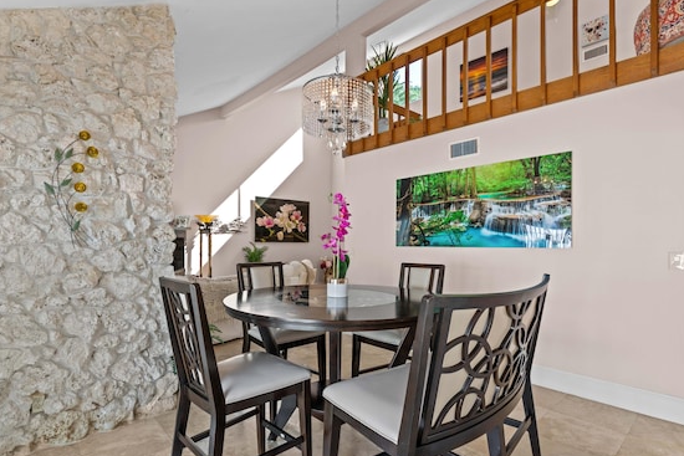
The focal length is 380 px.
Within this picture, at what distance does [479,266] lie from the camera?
3366 mm

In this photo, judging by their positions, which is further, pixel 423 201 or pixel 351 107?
pixel 423 201

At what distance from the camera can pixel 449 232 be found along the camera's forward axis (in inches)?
141

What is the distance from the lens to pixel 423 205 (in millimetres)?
3782

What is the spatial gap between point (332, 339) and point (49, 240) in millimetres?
1661

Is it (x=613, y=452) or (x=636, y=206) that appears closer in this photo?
(x=613, y=452)

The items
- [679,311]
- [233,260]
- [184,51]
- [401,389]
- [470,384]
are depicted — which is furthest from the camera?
[233,260]

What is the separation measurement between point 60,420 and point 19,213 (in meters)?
1.16

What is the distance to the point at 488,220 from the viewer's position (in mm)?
3304

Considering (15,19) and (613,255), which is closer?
(15,19)

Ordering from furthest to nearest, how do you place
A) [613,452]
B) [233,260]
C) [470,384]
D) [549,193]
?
[233,260] > [549,193] > [613,452] > [470,384]

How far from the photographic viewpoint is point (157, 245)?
8.08ft

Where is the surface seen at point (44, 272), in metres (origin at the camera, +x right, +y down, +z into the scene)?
(-1.64, 0.25, 2.06)

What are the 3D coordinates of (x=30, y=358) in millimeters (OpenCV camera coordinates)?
(-1676, 703, 1998)

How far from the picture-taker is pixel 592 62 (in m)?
3.69

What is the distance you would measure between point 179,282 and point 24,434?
4.84ft

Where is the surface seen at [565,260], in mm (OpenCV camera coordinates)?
(1662, 245, 2890)

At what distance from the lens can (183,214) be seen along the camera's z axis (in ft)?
19.7

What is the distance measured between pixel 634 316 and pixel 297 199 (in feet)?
18.5

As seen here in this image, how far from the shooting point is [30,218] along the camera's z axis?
2035 millimetres

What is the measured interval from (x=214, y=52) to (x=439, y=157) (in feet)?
7.81

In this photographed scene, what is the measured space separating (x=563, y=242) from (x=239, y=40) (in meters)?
3.30

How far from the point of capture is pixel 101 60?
235 centimetres
